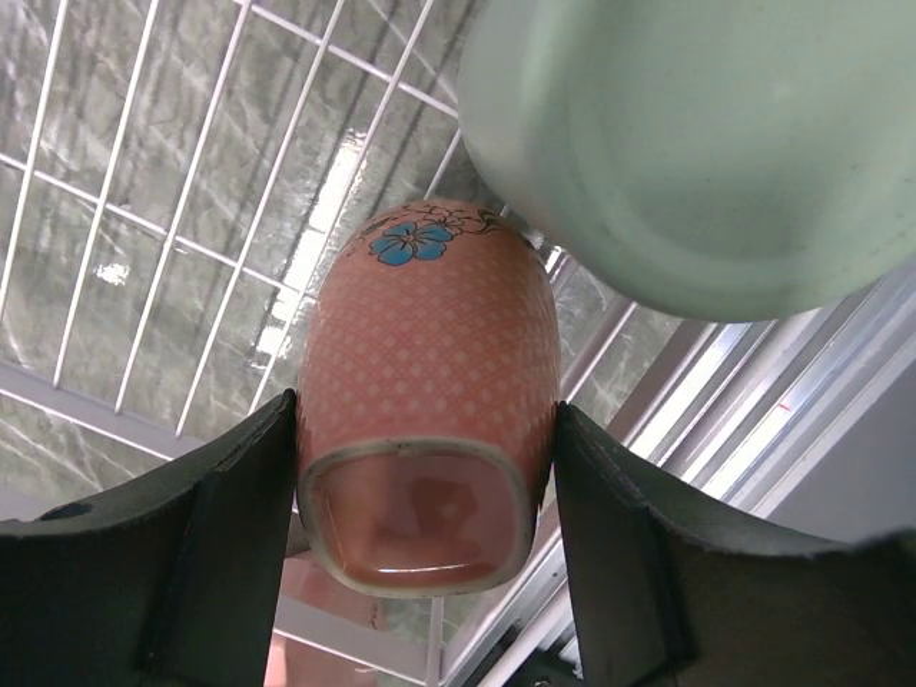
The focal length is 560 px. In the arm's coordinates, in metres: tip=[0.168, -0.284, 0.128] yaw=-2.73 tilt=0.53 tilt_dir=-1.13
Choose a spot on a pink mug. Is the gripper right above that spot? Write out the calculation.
Pink mug: at (431, 375)
Where the gripper would land: (433, 413)
Gap right in the picture ~ 0.001 m
Gap up in the picture ~ 0.023 m
Picture right, in the arm's axes = (cos(yaw), sin(yaw)) = (cos(-2.73), sin(-2.73)) = (-0.916, -0.400)
Picture up, in the arm's axes = (-sin(yaw), cos(yaw)) = (0.400, -0.916)
Move = gap right * picture right + gap up * picture up = 0.001 * (-0.916, -0.400) + 0.023 * (0.400, -0.916) = (0.008, -0.021) m
Goal = tip + move = (0.168, -0.284) + (0.008, -0.021) = (0.176, -0.305) m
Length of the move = sqrt(0.008**2 + (-0.021)**2) = 0.022 m
Lined up (within 0.02 m)? 0.022 >= 0.02, so no
